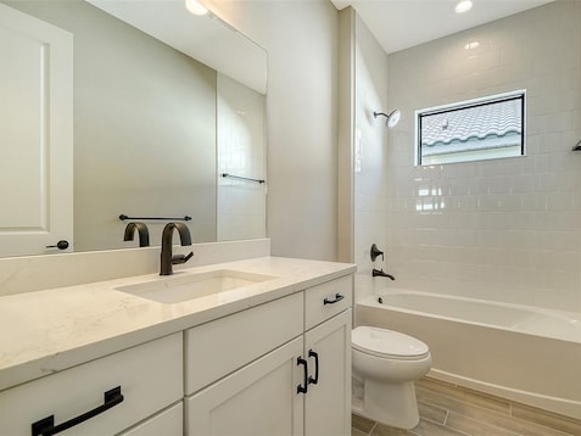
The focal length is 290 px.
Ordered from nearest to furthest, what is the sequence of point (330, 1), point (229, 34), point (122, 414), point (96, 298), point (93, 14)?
1. point (122, 414)
2. point (96, 298)
3. point (93, 14)
4. point (229, 34)
5. point (330, 1)

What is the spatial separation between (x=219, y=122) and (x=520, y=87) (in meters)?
2.41

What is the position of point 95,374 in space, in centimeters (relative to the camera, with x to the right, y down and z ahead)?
(-32, 26, 52)

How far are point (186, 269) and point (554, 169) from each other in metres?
2.67

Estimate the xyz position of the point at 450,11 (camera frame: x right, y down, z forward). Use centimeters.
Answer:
(125, -161, 220)

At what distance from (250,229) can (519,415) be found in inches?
72.5

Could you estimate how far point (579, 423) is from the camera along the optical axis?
1.49m

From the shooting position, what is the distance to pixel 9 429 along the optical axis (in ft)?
1.44

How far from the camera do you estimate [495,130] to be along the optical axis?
2.41 m

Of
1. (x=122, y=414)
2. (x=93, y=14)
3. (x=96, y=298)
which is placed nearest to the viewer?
(x=122, y=414)

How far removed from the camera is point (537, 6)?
2.12 meters

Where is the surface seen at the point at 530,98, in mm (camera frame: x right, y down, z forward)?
(1919, -957, 2195)

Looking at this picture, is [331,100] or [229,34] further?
[331,100]

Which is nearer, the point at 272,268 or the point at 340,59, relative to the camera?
the point at 272,268

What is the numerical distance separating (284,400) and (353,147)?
1.80 m

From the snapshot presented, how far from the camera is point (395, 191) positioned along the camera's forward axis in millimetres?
2810

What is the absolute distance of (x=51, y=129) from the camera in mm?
932

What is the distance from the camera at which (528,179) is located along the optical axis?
7.22 ft

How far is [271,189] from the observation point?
170 centimetres

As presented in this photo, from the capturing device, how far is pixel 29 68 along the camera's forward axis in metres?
0.90

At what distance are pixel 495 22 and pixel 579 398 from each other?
9.02 feet

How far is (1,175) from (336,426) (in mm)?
1394

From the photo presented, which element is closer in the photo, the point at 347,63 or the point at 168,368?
the point at 168,368
